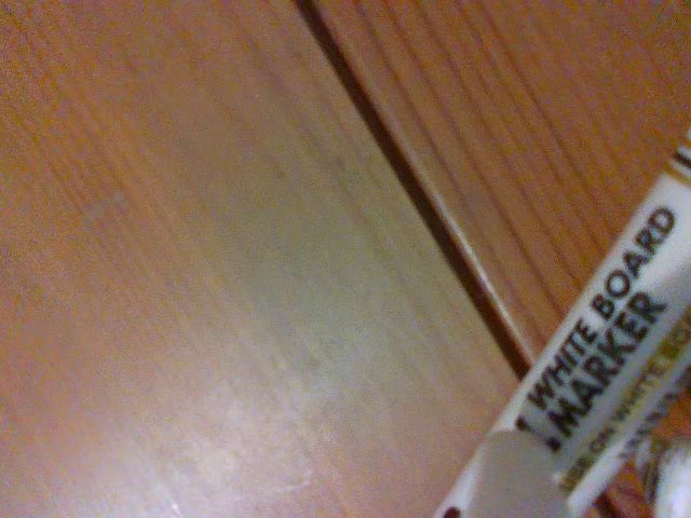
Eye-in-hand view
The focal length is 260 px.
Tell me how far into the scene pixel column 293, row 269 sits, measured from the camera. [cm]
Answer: 9.2
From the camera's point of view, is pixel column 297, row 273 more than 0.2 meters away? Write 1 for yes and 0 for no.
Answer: 0
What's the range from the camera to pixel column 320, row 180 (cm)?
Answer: 8.9
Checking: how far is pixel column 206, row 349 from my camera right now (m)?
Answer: 0.099
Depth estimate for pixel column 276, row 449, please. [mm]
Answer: 99
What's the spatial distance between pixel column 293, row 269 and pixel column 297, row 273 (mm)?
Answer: 2
